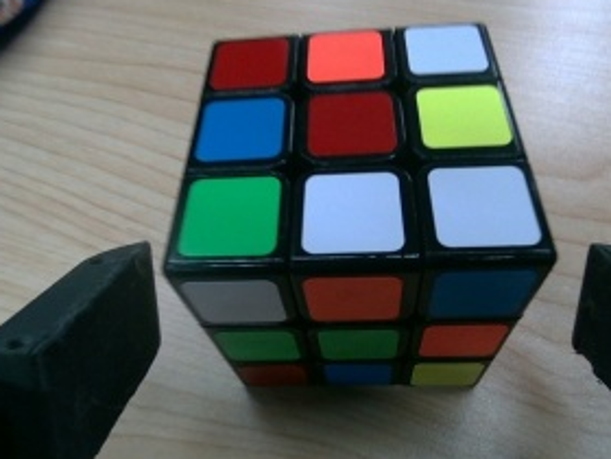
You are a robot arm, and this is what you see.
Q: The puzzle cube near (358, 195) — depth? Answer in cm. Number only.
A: 7.0
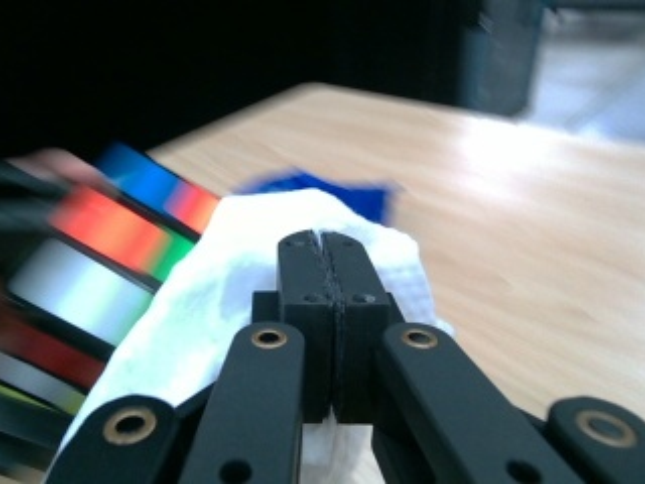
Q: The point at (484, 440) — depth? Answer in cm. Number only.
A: 5.1
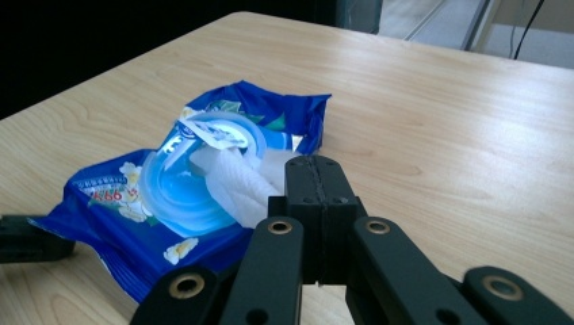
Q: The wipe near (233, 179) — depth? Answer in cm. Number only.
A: 17.8
